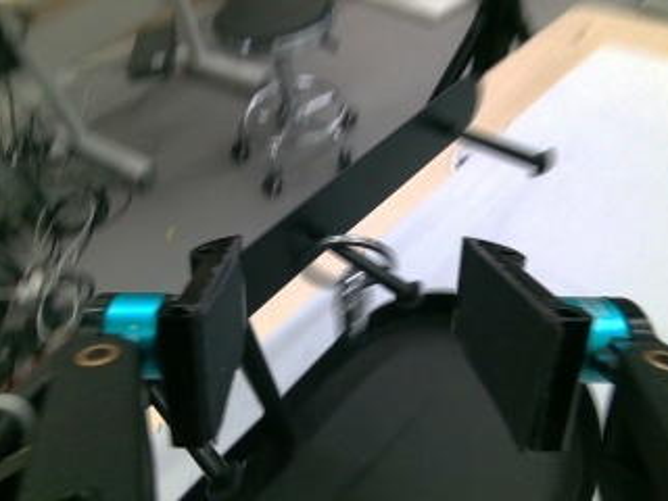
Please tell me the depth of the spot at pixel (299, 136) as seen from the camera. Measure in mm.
The spot at pixel (299, 136) has a depth from the camera of 1487 millimeters.

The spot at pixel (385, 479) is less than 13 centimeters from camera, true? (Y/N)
N.

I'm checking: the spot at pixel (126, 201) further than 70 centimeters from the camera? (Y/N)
Y.

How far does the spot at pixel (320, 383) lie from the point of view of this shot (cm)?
From the lens, the spot at pixel (320, 383) is about 30.0 centimeters away.

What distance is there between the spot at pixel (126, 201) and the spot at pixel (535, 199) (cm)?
The spot at pixel (126, 201) and the spot at pixel (535, 199) sit about 135.3 centimeters from each other.

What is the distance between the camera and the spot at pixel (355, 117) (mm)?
From the viewpoint of this photo, the spot at pixel (355, 117) is 1528 millimeters away.

